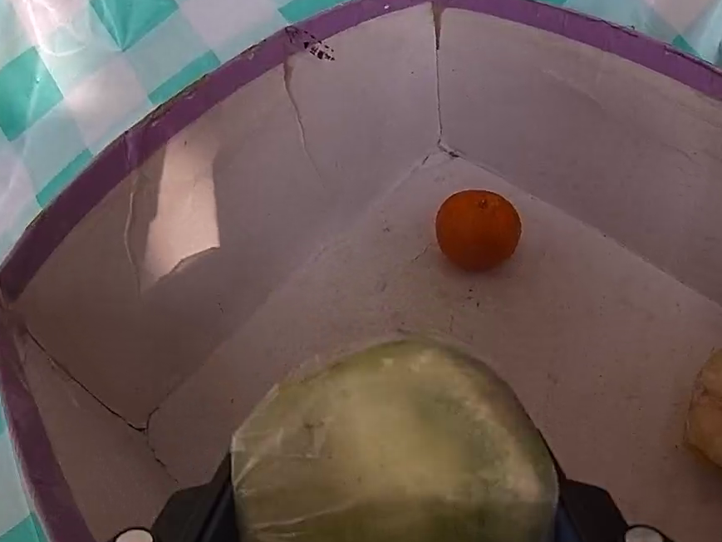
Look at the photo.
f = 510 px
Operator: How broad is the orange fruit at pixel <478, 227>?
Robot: I'd estimate 1.6 in.
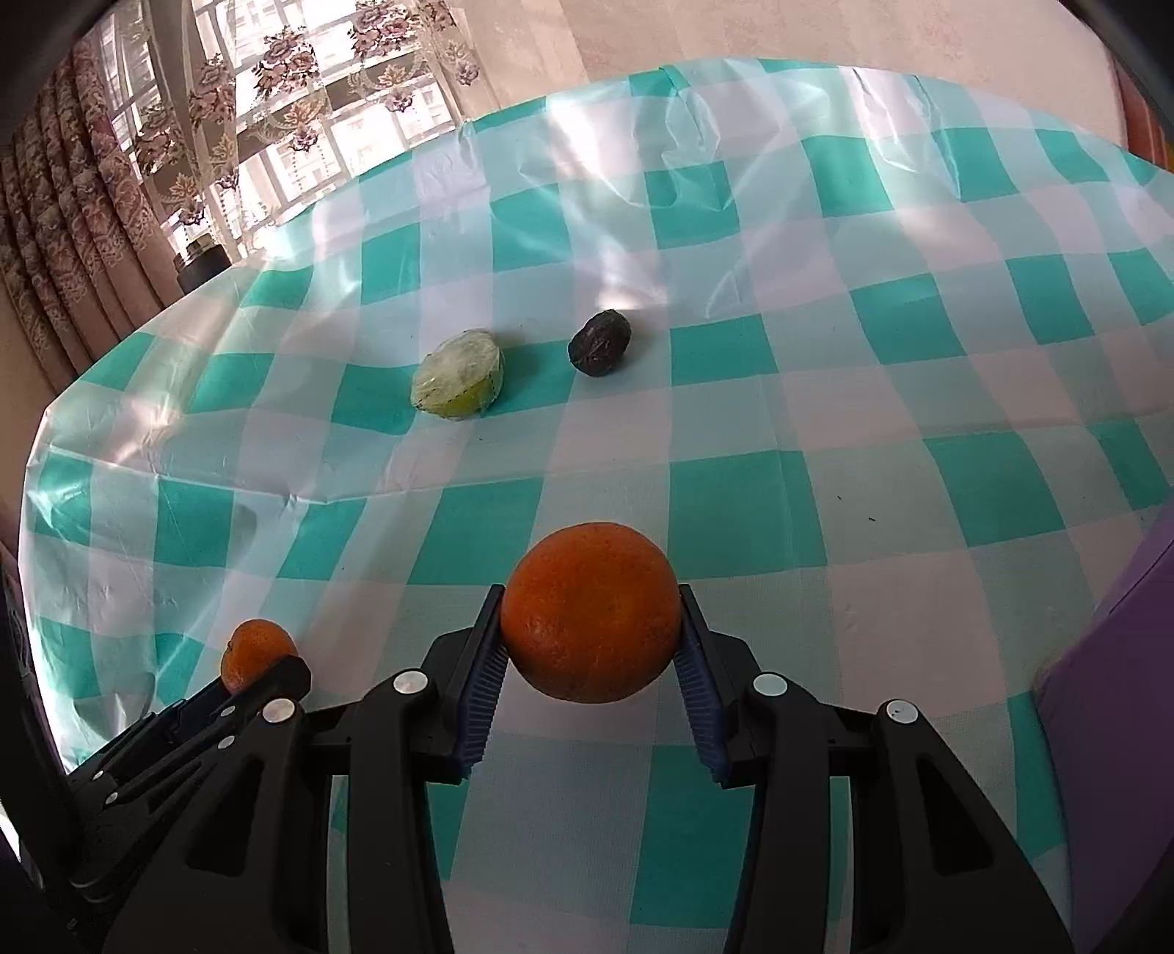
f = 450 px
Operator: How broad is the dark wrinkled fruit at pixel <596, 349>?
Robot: I'd estimate 1.5 in.
